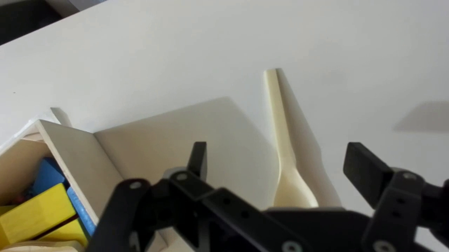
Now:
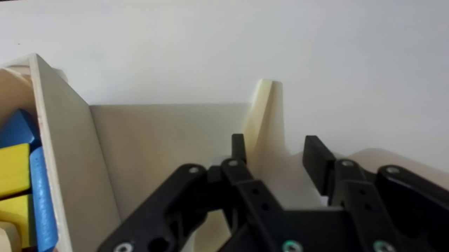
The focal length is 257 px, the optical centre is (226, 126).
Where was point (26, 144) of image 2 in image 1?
[60, 183]
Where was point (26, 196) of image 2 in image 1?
[76, 220]
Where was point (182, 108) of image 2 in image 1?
[168, 116]
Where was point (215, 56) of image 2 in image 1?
[182, 60]
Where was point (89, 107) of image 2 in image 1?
[94, 135]
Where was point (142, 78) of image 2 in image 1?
[127, 97]
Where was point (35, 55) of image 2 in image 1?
[40, 121]
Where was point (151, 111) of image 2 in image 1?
[143, 125]
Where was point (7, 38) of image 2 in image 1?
[3, 88]
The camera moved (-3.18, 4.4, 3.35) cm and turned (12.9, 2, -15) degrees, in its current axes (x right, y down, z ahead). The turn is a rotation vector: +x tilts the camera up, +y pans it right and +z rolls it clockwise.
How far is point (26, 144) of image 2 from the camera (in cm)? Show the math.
Match in image 1: (60, 183)
Lens distortion: small
With the camera's turn undone = (60, 183) rotated by (-12.9, -2, 15) degrees = (19, 198)
Shift in y = 198 − 144 = 54 px
Pixels from centre = 198 − 126 = 72 px
Depth = (focal length × move down − pixels from centre × move ahead) / shift = (257 × 4.4 − 72 × 3.35) / 54 = (1130.8 − 241.2) / 54 = 889.6 / 54 = 16.5 cm
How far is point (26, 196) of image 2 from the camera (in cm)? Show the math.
Match in image 1: (76, 220)
Lens distortion: small
With the camera's turn undone = (76, 220) rotated by (-12.9, -2, 15) degrees = (18, 244)
Shift in y = 244 − 196 = 48 px
Pixels from centre = 244 − 126 = 118 px
Depth = (focal length × move down − pixels from centre × move ahead) / shift = (257 × 4.4 − 118 × 3.35) / 48 = (1130.8 − 395.3) / 48 = 735.5 / 48 = 15.3 cm
